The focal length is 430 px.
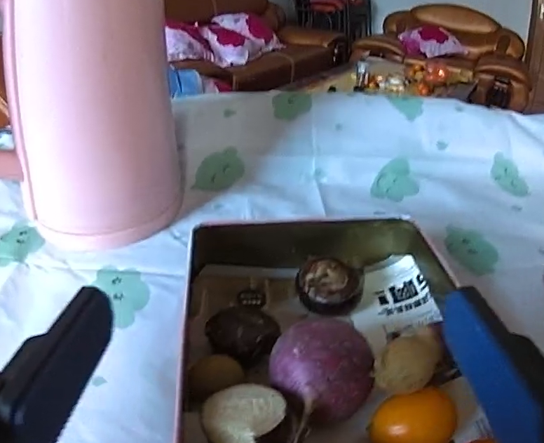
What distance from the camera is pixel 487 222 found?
0.360m

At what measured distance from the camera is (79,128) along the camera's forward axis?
0.904ft

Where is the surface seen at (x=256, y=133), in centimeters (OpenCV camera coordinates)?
(-1.6, -9.1, 43.6)

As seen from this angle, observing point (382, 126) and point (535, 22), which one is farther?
point (535, 22)

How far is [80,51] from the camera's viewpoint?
0.250 metres

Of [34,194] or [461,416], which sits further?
[34,194]

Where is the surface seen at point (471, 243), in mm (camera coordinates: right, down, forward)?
(167, 22, 333)

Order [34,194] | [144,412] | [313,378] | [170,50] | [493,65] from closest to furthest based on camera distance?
[313,378], [144,412], [34,194], [170,50], [493,65]

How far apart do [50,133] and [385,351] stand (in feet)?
0.844

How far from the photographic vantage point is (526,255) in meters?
0.316

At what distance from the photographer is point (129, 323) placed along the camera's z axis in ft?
0.826

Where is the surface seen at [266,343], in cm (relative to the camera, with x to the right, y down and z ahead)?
(-0.3, 6.4, 21.8)

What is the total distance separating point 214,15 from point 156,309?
3072 millimetres

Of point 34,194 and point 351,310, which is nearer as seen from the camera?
point 351,310

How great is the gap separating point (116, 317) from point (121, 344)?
0.023 m

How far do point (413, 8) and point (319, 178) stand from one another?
13.732 feet

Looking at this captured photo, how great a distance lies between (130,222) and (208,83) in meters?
1.401

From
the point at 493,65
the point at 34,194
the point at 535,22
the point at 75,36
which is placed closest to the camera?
the point at 75,36

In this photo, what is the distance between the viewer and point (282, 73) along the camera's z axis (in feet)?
8.729

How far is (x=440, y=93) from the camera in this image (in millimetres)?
1983

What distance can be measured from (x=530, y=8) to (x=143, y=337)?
446.8 cm

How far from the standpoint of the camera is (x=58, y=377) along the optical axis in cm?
8.0

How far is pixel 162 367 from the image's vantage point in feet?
0.740
